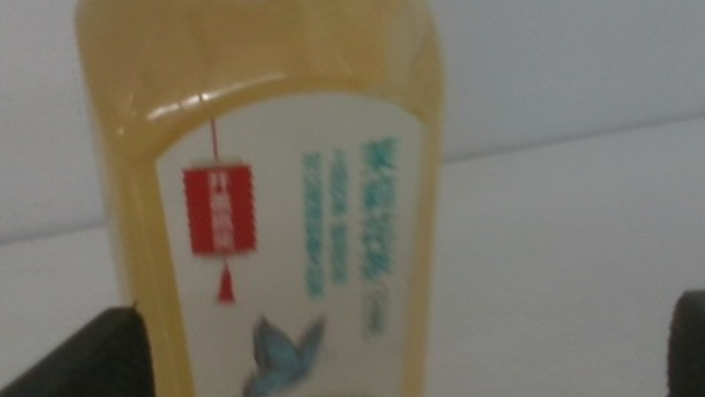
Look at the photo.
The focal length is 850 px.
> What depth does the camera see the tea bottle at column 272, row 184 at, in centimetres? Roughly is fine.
14 centimetres
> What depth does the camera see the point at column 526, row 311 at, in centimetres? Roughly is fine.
28 centimetres
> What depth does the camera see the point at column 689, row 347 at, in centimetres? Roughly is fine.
11 centimetres
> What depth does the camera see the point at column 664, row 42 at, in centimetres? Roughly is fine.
34 centimetres
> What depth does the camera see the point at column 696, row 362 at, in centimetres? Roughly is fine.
11 centimetres
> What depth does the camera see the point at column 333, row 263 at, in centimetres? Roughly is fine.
16 centimetres
